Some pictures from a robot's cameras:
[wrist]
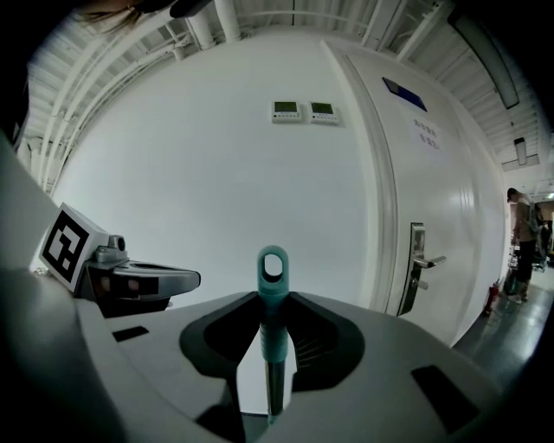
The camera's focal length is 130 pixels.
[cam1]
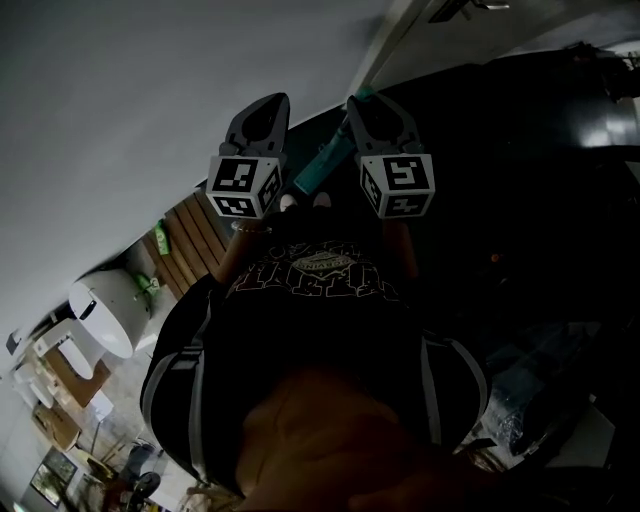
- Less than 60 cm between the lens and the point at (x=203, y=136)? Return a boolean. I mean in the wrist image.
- True
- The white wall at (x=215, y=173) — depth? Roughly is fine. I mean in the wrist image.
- ~33 cm.
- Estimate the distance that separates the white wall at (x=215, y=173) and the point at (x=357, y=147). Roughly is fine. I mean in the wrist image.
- ~42 cm.
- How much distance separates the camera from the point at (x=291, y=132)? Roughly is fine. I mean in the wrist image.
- ~33 cm.
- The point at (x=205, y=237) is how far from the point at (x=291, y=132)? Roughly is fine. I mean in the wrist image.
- ~38 cm.
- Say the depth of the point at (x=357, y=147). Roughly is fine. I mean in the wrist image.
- ~32 cm.
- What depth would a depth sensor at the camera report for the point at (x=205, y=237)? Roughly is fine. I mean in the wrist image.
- ~33 cm.
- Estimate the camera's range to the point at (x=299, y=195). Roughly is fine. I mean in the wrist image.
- ~33 cm.
